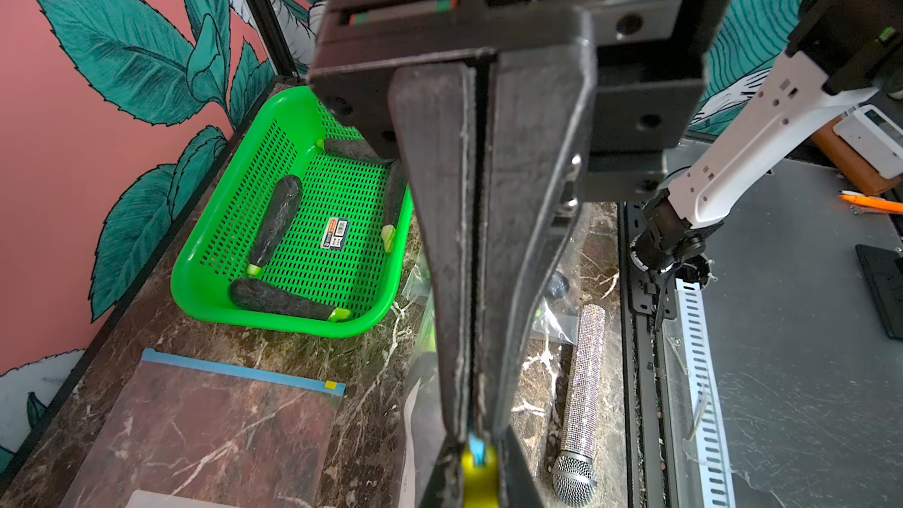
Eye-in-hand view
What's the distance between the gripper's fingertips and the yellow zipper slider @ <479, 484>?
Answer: 0.7 inches
